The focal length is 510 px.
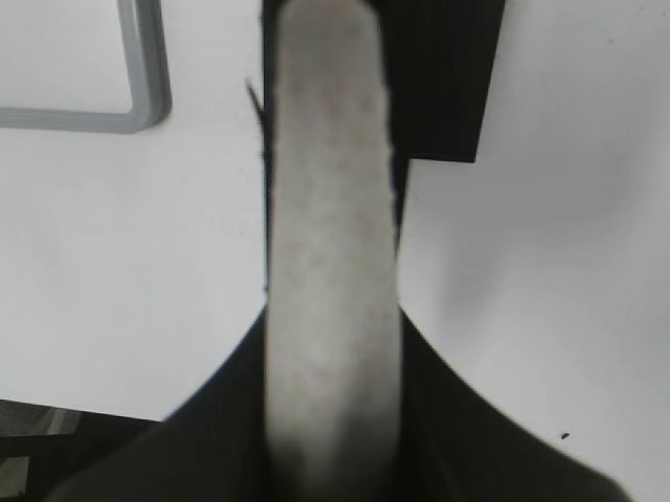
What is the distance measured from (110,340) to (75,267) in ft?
0.139

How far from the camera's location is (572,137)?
7.09 inches

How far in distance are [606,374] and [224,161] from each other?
187 mm

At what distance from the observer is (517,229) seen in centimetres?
19.9

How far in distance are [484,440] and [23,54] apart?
19.8cm

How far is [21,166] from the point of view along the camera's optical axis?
0.697 feet

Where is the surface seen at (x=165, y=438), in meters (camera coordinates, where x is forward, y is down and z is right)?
(0.067, 0.027, -0.022)

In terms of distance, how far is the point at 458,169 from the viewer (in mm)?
191

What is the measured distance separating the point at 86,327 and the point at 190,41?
15.1 centimetres

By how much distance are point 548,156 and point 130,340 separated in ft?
0.670

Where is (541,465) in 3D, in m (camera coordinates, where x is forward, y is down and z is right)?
(0.061, 0.028, 0.024)

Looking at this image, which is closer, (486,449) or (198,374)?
(486,449)

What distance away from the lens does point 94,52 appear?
181 mm

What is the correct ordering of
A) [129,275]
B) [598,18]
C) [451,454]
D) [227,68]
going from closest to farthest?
[451,454] < [598,18] < [227,68] < [129,275]

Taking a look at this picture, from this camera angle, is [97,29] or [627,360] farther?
[627,360]

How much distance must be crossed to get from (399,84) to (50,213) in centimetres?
15.7

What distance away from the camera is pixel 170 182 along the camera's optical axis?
207 mm

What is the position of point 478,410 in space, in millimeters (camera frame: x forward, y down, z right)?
(74, 26, 20)

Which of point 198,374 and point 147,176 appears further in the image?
point 198,374

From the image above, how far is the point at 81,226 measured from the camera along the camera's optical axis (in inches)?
8.77

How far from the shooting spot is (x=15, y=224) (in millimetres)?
226

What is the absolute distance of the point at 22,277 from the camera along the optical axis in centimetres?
24.1

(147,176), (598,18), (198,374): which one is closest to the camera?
(598,18)
